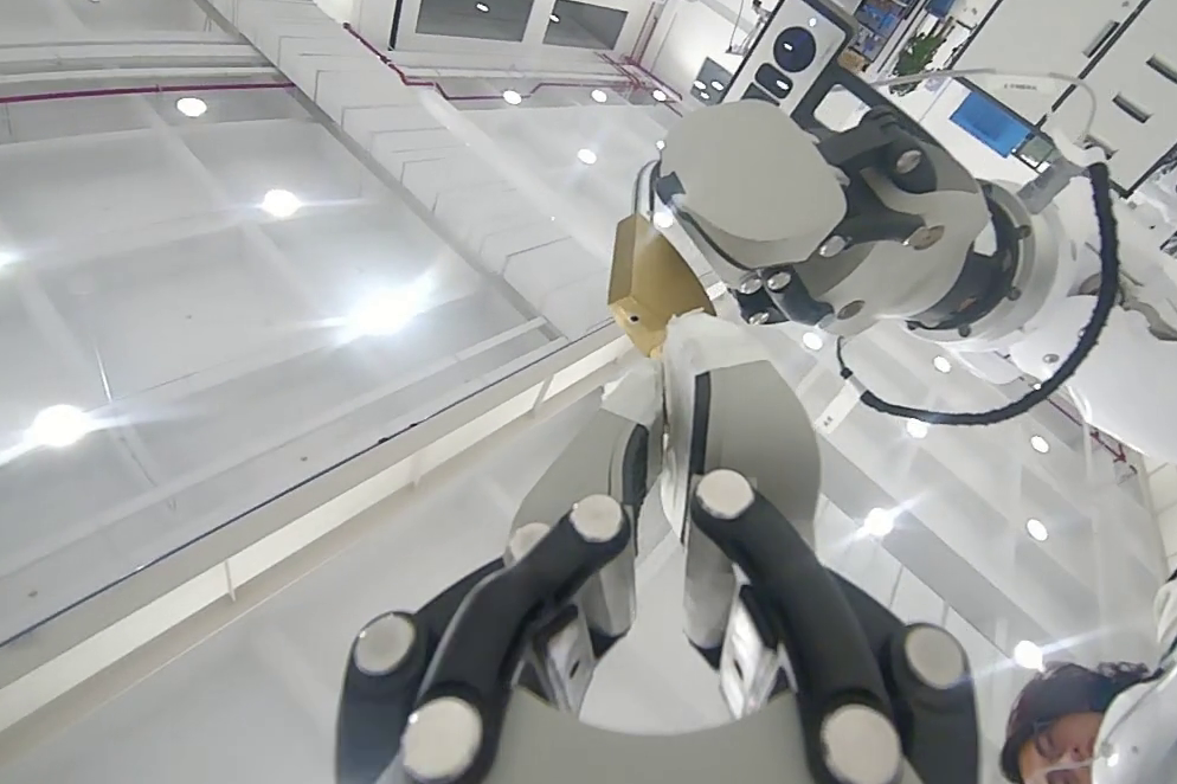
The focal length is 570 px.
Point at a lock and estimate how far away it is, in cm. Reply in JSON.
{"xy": [654, 291], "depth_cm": 16.1}
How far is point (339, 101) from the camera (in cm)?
441.6
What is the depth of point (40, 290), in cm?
313.9
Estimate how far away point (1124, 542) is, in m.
5.130
